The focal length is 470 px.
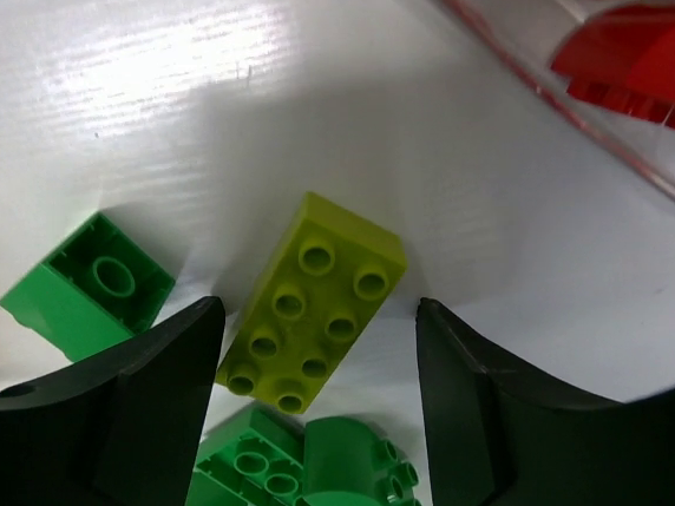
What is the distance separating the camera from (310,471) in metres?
0.156

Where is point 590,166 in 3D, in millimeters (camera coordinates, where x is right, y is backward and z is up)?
(71, -131, 24)

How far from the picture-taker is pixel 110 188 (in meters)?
0.131

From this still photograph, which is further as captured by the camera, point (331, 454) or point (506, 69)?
point (331, 454)

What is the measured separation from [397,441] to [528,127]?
125 millimetres

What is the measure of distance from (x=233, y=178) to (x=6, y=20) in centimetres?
6.5

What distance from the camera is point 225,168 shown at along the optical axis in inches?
5.08

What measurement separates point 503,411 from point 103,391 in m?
0.062

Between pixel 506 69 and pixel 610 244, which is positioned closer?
pixel 506 69

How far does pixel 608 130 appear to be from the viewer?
0.125m

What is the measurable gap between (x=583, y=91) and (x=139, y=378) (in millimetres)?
115

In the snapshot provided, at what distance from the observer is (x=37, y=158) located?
12.7 centimetres

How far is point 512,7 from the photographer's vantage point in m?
0.111

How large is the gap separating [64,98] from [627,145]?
15.2cm

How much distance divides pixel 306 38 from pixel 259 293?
0.068m

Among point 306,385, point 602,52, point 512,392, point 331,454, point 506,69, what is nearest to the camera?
point 512,392

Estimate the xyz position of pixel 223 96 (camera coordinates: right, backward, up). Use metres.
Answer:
(-0.030, -0.120, 0.041)

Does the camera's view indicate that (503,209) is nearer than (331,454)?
Yes

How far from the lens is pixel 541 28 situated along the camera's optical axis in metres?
0.113

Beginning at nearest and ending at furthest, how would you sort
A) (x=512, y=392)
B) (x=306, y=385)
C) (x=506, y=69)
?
(x=512, y=392)
(x=506, y=69)
(x=306, y=385)

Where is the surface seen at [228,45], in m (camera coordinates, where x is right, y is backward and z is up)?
(-0.027, -0.115, 0.052)

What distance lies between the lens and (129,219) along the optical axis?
5.35 inches

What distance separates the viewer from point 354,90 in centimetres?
12.0
